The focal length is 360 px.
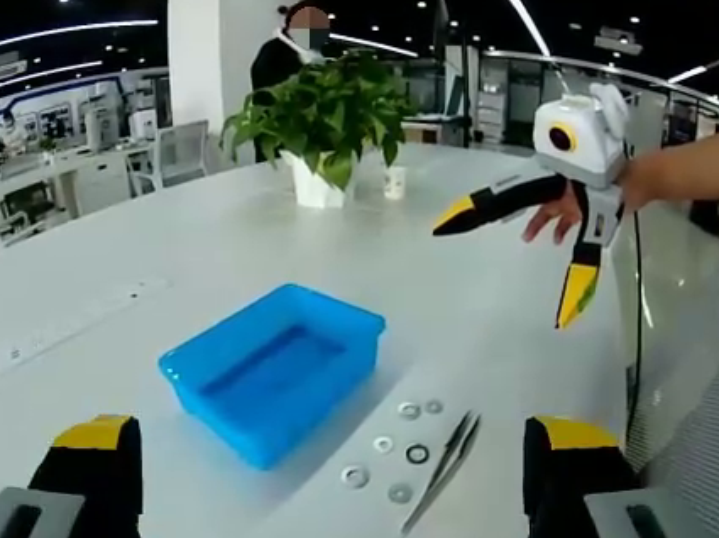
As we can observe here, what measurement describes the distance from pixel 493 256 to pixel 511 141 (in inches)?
233.76

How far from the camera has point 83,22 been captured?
9.088 feet

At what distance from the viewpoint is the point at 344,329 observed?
0.341 metres

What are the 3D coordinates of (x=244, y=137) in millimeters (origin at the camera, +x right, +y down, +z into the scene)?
(-218, -252, 628)

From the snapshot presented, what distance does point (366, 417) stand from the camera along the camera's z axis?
278 mm

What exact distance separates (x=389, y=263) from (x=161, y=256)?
38.4 centimetres

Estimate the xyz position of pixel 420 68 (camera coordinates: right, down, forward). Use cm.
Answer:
(106.4, -330.2, 521.0)

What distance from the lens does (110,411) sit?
25.0 cm

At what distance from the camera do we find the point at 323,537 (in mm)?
181

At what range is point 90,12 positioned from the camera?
103.04 inches

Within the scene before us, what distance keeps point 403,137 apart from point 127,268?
59.6 centimetres

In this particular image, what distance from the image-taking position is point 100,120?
7.680 feet

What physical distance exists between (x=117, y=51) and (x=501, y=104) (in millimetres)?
6485

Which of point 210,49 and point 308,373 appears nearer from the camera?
point 308,373

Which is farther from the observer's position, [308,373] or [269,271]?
[269,271]

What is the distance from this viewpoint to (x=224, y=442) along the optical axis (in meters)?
0.244

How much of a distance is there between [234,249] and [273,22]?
3332 millimetres

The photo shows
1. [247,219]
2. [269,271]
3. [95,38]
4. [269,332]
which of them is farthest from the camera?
[95,38]

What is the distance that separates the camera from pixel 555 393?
290 millimetres

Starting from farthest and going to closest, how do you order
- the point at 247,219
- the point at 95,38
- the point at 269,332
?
the point at 95,38, the point at 247,219, the point at 269,332

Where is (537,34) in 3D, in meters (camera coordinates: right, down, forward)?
(2.915, -3.667, 4.269)

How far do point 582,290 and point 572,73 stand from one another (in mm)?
6302

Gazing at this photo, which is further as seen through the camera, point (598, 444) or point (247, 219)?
point (247, 219)
